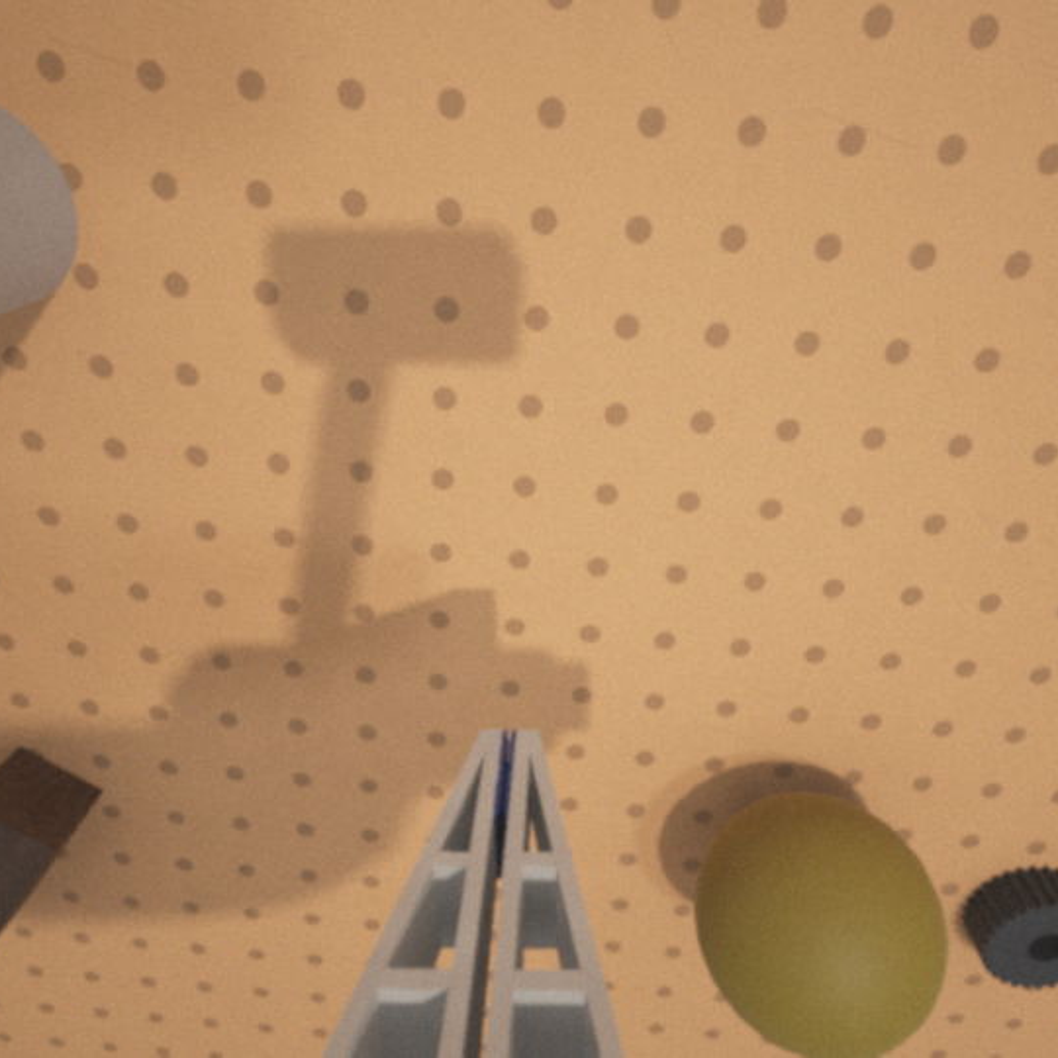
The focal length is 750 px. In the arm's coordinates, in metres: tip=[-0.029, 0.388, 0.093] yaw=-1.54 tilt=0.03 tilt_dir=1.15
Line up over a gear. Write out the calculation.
Gear: pixel (1033, 913)
Going straight down, the gripper lands at: (537, 565)
Error right in the image ≈ 0.154 m
Error up in the image ≈ -0.112 m
Image right, in the arm's axes = (cos(yaw), sin(yaw)) = (cos(-1.54), sin(-1.54)) = (0.031, -1.000)
Image up, in the arm's axes = (-sin(yaw), cos(yaw)) = (1.000, 0.031)
Move = error right * image right + error up * image up = 0.154 * (0.031, -1.000) + (-0.112) * (1.000, 0.031) = (-0.107, -0.157) m
New position = tip + move = (-0.029, 0.388) + (-0.107, -0.157) = (-0.136, 0.231) m
Length of the move = sqrt((-0.107)^2 + (-0.157)^2) = 0.190 m
Lined up already (within 0.02 m)? 0.190 >= 0.02, so no
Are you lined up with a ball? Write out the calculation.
Ball: pixel (819, 927)
Going straight down, the gripper lands at: (537, 565)
Error right in the image ≈ 0.071 m
Error up in the image ≈ -0.069 m
Image right, in the arm's axes = (cos(yaw), sin(yaw)) = (cos(-1.54), sin(-1.54)) = (0.031, -1.000)
Image up, in the arm's axes = (-sin(yaw), cos(yaw)) = (1.000, 0.031)
Move = error right * image right + error up * image up = 0.071 * (0.031, -1.000) + (-0.069) * (1.000, 0.031) = (-0.067, -0.073) m
New position = tip + move = (-0.029, 0.388) + (-0.067, -0.073) = (-0.096, 0.315) m
Length of the move = sqrt((-0.067)^2 + (-0.073)^2) = 0.099 m
Lined up (within 0.02 m)? 0.099 >= 0.02, so no
